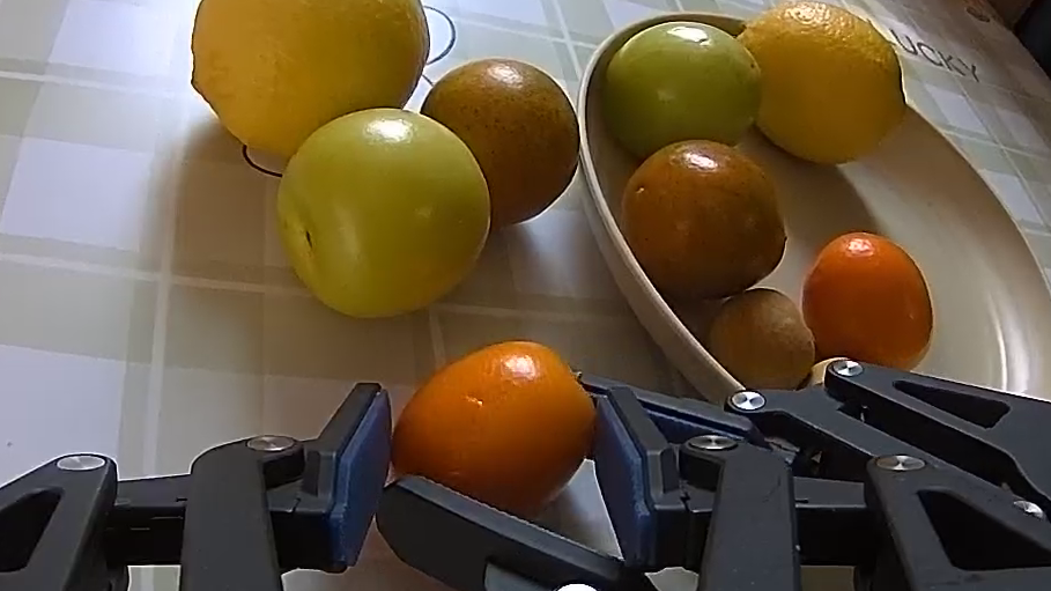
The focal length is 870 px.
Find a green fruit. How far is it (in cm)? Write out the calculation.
Position in the image: (384, 212)
Edges: (284, 251), (481, 173)
Size in the image = √((481 - 284)² + (251 - 173)²) = 212 px
Physical size ≈ 4.4 cm
Distance = focal length · physical size / size in the image = 870 · 4.4 / 212 = 18.1 cm
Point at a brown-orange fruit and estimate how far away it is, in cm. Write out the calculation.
Position in the image: (505, 125)
Edges: (469, 62), (555, 200)
Size in the image = √((555 - 469)² + (200 - 62)²) = 163 px
Physical size ≈ 4.0 cm
Distance = focal length · physical size / size in the image = 870 · 4.0 / 163 = 21.3 cm
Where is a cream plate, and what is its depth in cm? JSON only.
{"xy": [1003, 251], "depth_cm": 28.5}
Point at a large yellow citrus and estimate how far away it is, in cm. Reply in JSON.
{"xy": [309, 43], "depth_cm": 18.9}
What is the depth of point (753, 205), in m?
0.210
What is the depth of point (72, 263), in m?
0.177
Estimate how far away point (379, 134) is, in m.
0.174
